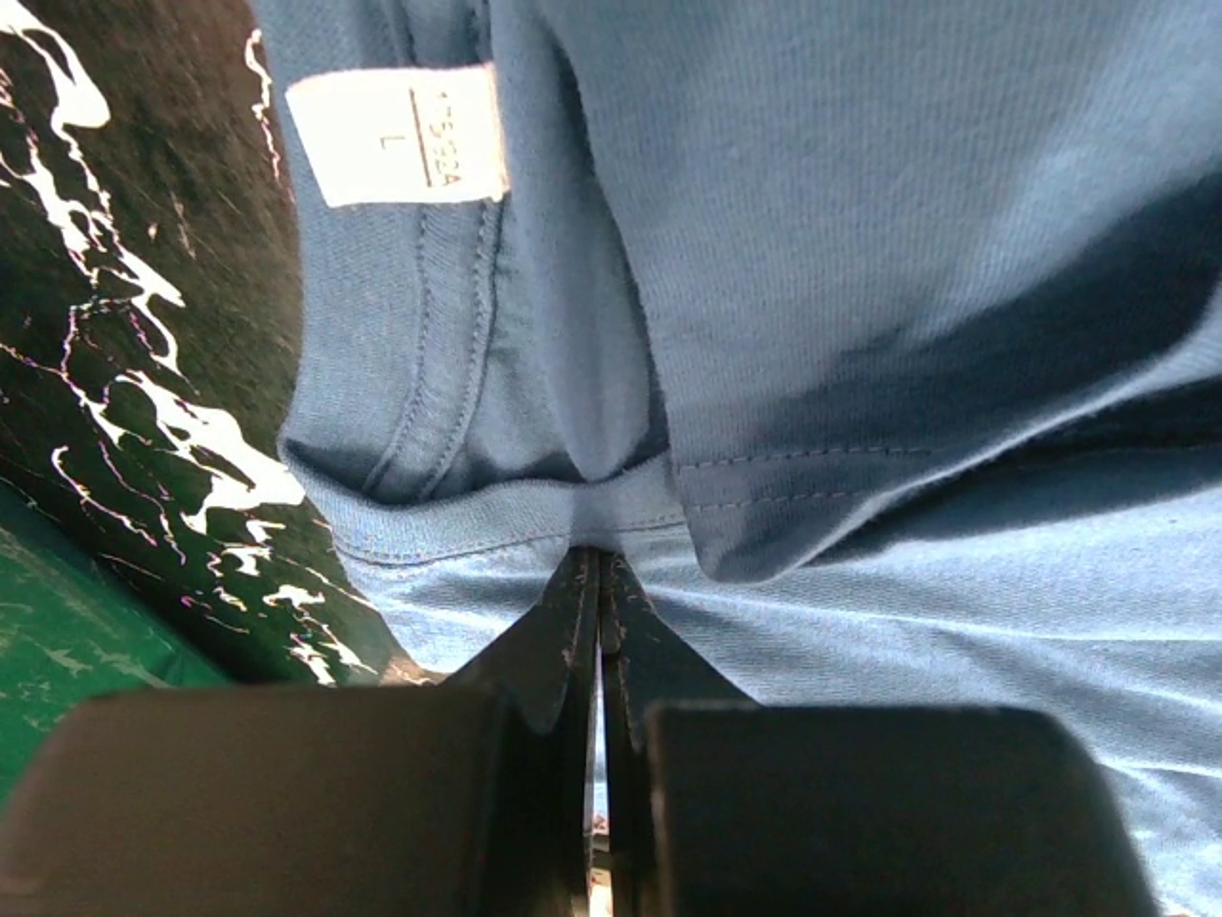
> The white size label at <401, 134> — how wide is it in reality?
0.015 m.
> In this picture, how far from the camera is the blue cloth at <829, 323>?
0.089 m.
